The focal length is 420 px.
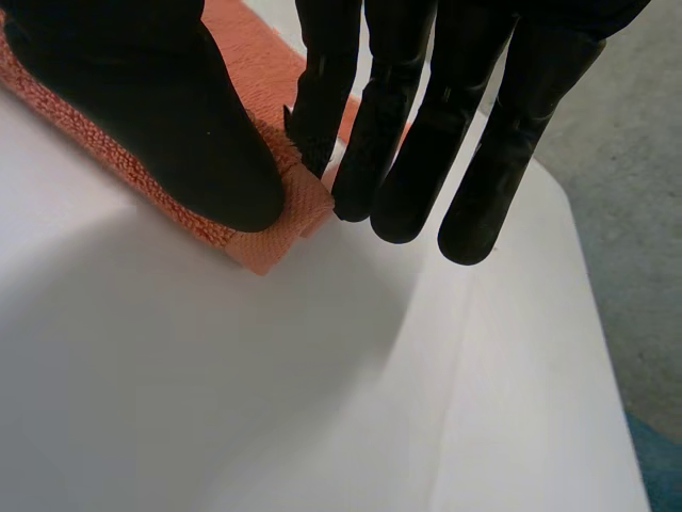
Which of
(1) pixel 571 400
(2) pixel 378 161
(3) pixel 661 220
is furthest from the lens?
(3) pixel 661 220

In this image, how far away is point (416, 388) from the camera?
15.8 centimetres

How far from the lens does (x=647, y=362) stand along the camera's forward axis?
68.1 centimetres

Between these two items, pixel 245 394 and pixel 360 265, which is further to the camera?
pixel 360 265

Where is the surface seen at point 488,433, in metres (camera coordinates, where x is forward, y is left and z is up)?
(0.168, -0.061, -0.073)

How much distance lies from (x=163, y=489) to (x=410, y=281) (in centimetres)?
13.6

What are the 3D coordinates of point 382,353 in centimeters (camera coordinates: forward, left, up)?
(15.8, -1.7, -3.8)

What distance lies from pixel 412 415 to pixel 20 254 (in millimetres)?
129

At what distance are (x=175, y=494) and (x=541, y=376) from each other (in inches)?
7.74

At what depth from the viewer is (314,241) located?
0.174 m

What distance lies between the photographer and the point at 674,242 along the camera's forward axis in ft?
1.911

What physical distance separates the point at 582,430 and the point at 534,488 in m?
0.070

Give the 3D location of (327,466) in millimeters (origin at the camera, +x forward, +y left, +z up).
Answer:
(118, 3, -60)

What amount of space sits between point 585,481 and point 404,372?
0.111 meters

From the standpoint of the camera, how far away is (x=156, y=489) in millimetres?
91

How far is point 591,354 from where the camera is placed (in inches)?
11.23

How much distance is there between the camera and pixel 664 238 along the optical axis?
1.916ft

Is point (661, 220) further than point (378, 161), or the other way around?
point (661, 220)

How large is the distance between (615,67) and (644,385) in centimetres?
52.2

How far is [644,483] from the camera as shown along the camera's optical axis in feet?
0.740

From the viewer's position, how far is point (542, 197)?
47.1 cm

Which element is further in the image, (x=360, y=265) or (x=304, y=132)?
(x=360, y=265)

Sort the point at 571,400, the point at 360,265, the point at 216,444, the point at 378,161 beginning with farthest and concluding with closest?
1. the point at 571,400
2. the point at 360,265
3. the point at 378,161
4. the point at 216,444
